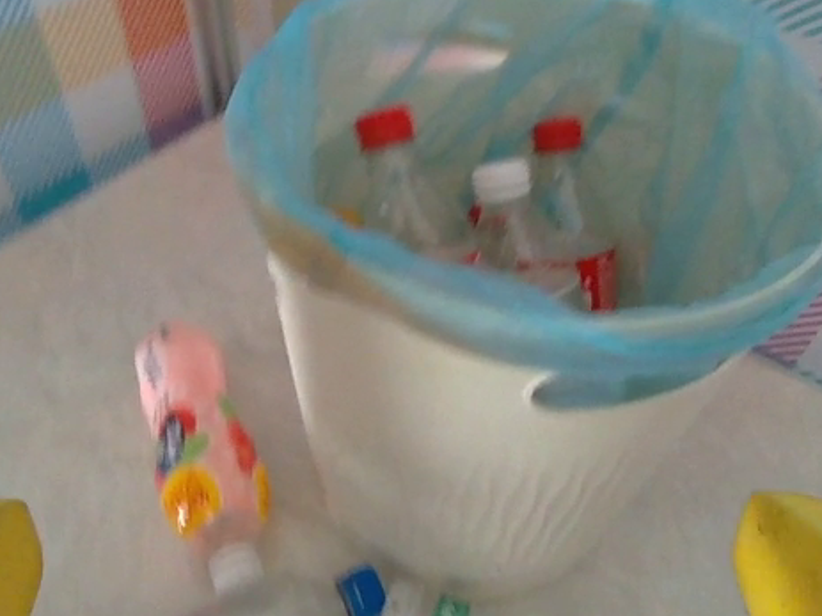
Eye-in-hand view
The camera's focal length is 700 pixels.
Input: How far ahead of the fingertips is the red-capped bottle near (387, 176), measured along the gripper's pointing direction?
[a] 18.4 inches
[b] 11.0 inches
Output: [b] 11.0 inches
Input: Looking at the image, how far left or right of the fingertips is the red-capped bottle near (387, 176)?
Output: right: 0.2 inches
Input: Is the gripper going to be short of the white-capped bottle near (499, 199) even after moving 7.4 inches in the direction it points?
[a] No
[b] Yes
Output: [b] Yes
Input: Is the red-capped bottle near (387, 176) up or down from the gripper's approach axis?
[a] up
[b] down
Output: [b] down
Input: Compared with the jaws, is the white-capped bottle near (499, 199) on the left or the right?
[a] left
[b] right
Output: [b] right
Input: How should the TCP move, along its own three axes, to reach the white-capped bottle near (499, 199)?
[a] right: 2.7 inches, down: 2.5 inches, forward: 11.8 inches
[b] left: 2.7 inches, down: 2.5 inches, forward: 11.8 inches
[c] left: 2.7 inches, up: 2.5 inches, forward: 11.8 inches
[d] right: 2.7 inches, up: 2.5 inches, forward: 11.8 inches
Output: [a] right: 2.7 inches, down: 2.5 inches, forward: 11.8 inches
